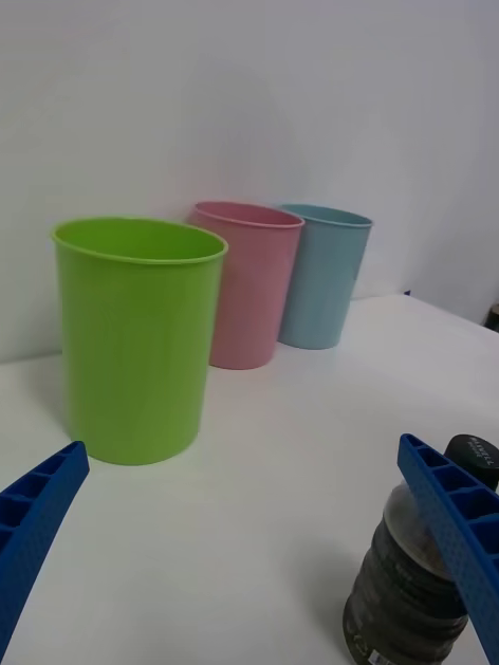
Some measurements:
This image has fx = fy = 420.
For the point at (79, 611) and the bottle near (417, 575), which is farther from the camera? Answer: the point at (79, 611)
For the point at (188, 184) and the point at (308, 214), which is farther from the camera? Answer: the point at (308, 214)
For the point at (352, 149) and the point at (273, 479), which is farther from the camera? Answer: the point at (352, 149)
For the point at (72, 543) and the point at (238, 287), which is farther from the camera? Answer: the point at (238, 287)
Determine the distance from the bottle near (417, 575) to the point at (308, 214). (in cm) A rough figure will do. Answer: 64 cm
